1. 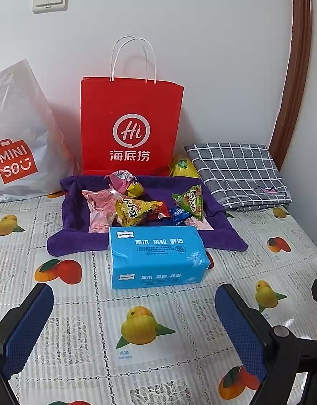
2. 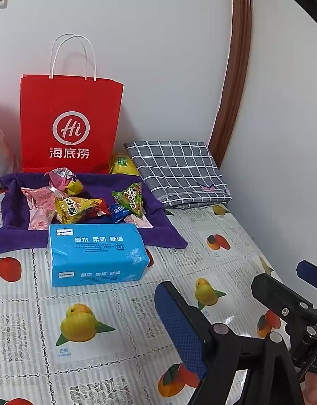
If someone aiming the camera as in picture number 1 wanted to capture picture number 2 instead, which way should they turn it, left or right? Right.
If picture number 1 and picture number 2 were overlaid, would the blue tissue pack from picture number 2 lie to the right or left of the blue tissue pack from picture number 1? Left.
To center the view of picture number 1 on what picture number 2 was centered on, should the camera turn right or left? Right.
